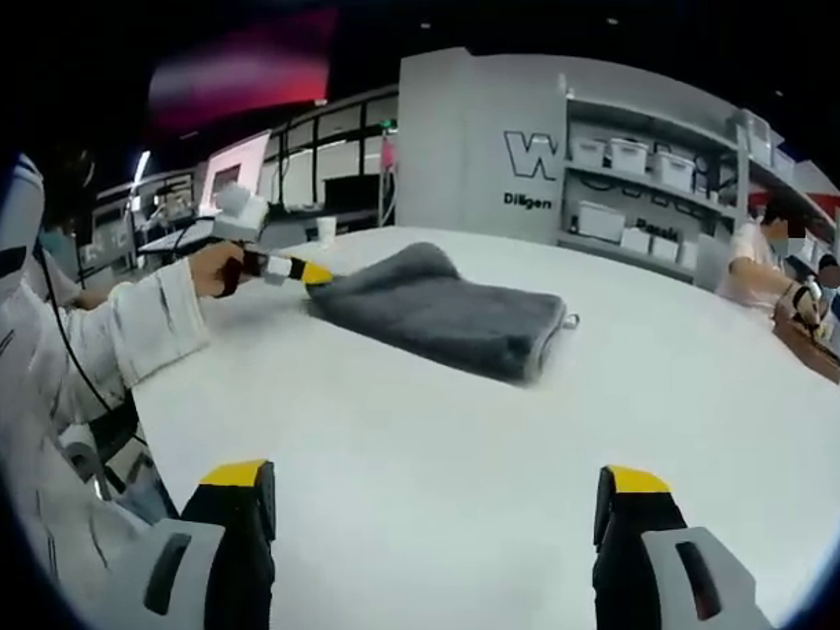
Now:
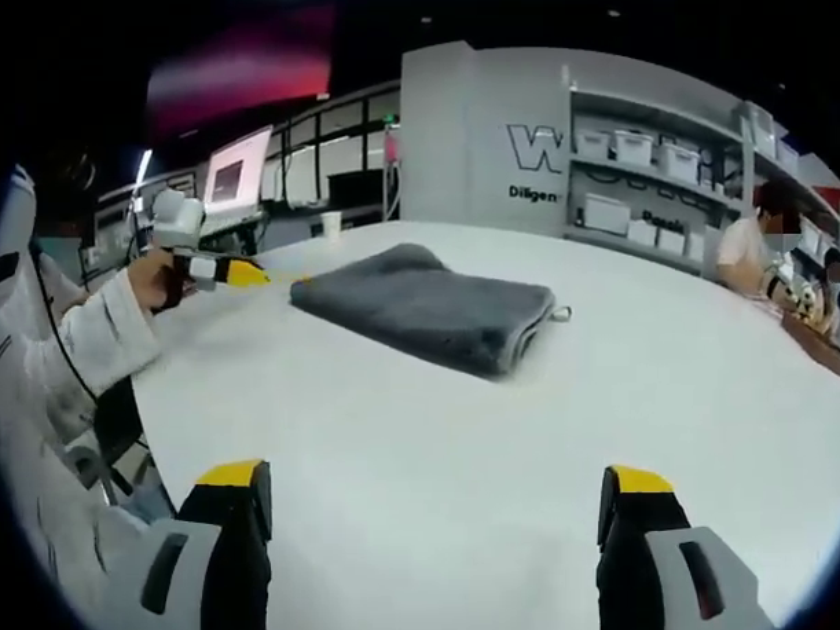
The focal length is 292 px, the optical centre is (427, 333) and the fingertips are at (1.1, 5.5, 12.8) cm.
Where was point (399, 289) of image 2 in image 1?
[416, 296]
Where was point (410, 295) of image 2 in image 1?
[427, 302]
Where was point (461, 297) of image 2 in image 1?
[478, 306]
